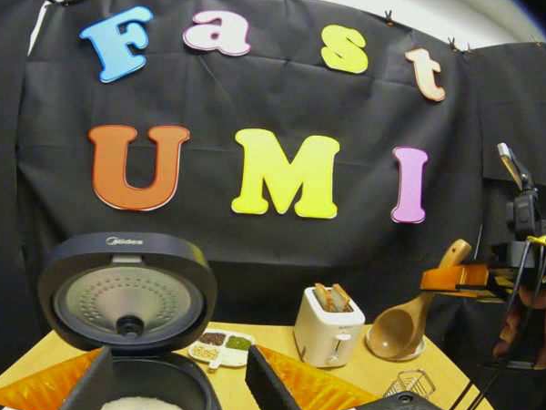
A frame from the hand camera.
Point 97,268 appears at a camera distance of 0.251 m.
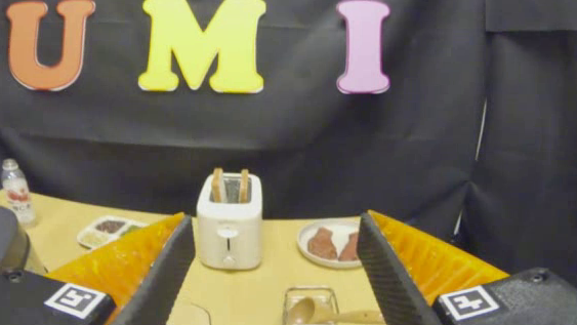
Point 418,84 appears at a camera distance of 0.971 m.
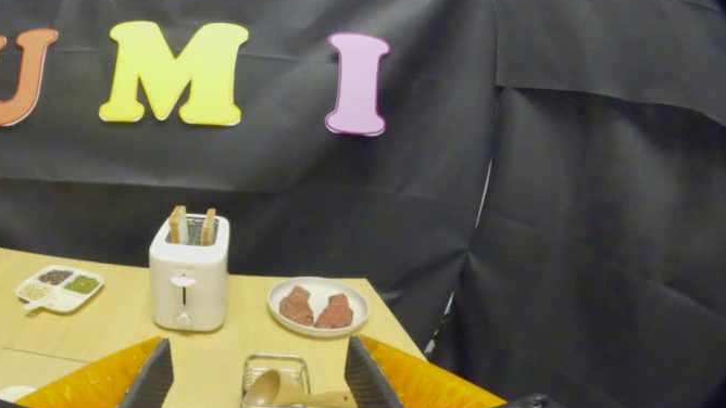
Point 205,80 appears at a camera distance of 0.746 m.
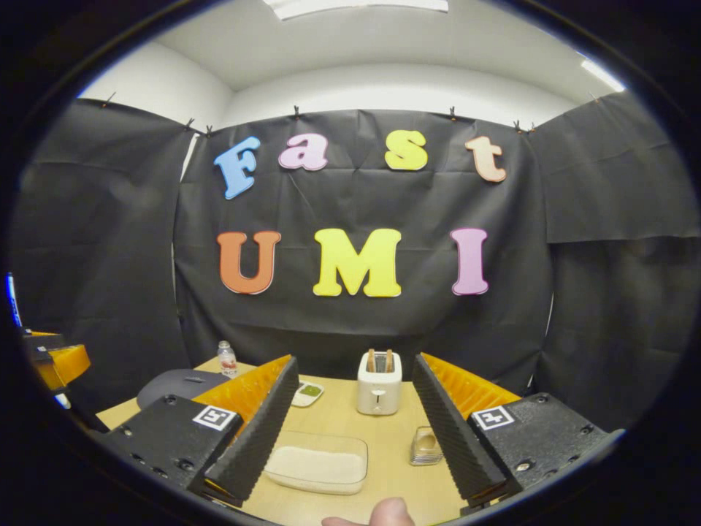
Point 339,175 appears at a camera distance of 1.018 m.
